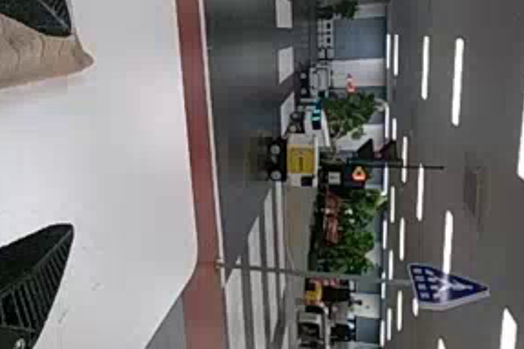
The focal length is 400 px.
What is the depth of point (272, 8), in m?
6.168
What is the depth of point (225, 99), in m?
3.858
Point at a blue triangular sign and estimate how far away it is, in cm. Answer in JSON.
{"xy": [444, 291], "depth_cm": 277.4}
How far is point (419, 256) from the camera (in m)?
8.579
